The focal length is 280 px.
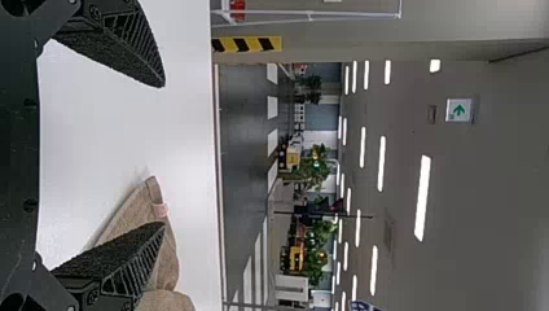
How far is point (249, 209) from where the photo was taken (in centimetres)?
495.1

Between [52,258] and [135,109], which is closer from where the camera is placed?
[52,258]

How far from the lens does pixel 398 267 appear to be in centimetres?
528.6

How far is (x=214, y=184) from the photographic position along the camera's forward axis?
25.96 inches

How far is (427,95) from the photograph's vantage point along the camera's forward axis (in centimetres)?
407.6

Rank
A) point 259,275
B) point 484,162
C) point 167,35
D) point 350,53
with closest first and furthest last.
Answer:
1. point 167,35
2. point 350,53
3. point 484,162
4. point 259,275

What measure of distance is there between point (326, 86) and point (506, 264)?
1013.8cm

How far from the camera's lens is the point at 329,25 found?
6.570ft

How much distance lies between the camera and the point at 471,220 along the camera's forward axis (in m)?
2.927

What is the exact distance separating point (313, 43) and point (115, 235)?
201.3 cm

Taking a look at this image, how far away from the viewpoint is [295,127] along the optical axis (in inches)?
471.54

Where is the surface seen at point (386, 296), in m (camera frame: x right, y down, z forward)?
(2.377, 3.013, 5.913)

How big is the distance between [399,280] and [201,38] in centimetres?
581.1

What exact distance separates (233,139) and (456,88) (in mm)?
2827

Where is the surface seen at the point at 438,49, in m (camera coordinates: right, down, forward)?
(1.289, -0.823, 2.189)

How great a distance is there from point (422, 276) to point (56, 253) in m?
4.879

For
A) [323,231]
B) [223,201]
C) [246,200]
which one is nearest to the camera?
[223,201]

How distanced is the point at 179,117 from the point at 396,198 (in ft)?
18.627

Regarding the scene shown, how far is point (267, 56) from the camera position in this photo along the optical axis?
2470 millimetres

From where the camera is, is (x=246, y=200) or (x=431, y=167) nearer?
(x=431, y=167)

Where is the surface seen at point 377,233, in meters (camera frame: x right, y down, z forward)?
(2.534, 1.962, 6.891)

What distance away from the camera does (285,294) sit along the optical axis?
753.6 cm
